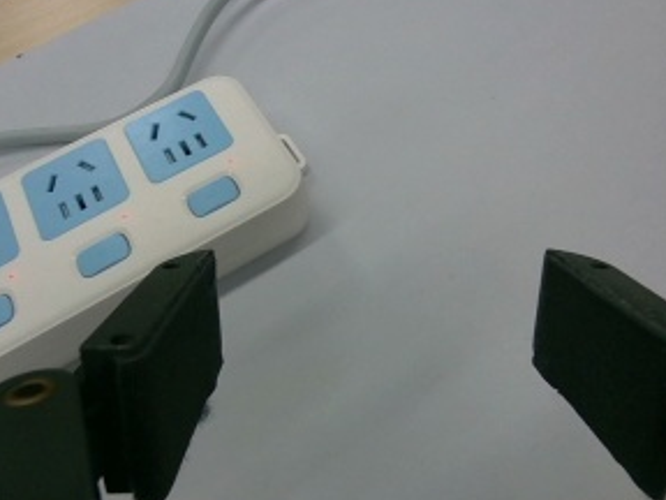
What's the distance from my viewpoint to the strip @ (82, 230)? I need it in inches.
7 in
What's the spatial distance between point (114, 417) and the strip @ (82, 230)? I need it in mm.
126 mm
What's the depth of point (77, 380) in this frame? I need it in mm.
68 mm
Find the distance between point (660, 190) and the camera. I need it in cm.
20 cm
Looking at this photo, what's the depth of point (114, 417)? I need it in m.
0.07 m
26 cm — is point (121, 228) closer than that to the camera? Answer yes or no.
Yes
